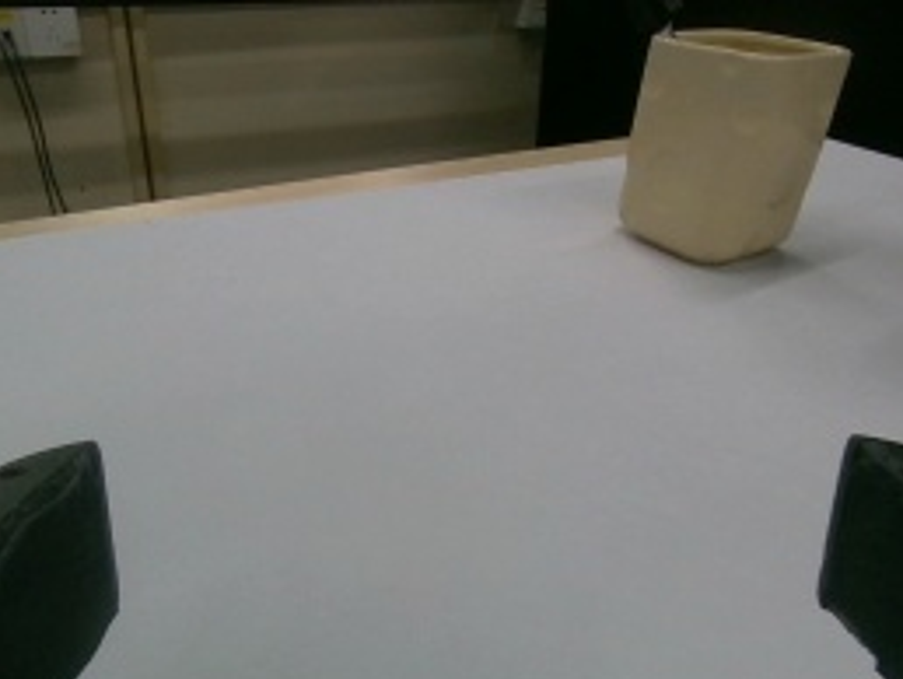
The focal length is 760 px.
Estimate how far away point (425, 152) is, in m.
1.774
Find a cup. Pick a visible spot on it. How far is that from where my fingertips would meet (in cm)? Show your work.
Where the fingertips would meet: at (457, 471), depth ≈ 11.4 cm
Cup: at (740, 89), depth ≈ 36.8 cm
Forward = object depth - fingertip depth = 36.8 - 11.4 = 25.4 cm
Right of the fingertips ≈ 15.9 cm
Down from the fingertips ≈ -16.9 cm
Distance = √(forward² + right² + down²) = √(25.4² + 15.9² + (-16.9)²) = 34.4 cm
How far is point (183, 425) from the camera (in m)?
0.282
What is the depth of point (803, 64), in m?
0.365
